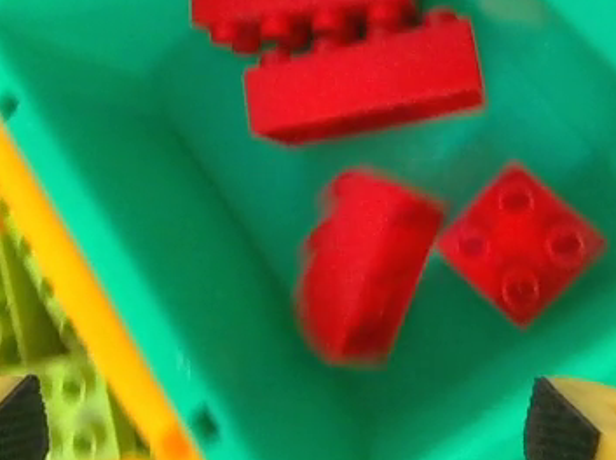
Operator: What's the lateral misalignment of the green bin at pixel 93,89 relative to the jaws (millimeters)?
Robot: The left-right offset of the green bin at pixel 93,89 with respect to the end effector is 56 mm to the left.
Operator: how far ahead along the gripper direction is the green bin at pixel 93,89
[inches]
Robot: Projected onto the approach axis, the distance from the fingertips to the green bin at pixel 93,89 comes to 4.6 in.
